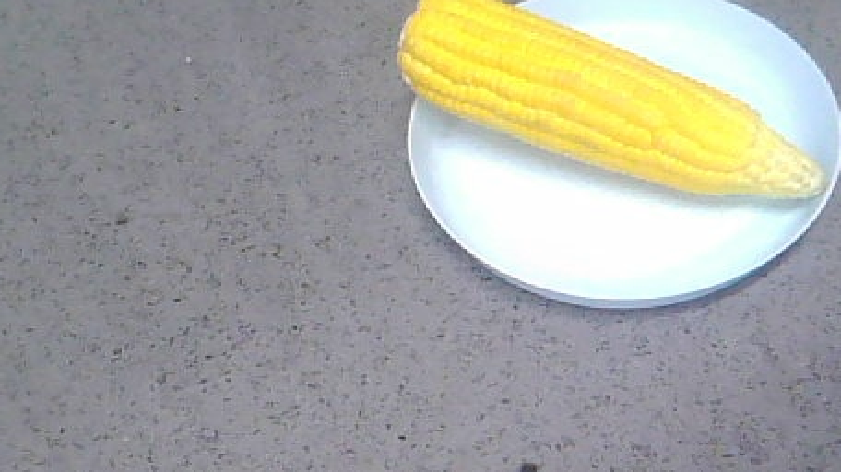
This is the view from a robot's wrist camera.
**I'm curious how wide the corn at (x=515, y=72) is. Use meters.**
0.045

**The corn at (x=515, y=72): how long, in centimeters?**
18.0

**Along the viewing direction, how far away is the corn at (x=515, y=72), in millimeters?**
360

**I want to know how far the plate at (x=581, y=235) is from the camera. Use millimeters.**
376

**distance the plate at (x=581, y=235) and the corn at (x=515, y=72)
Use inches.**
2.8

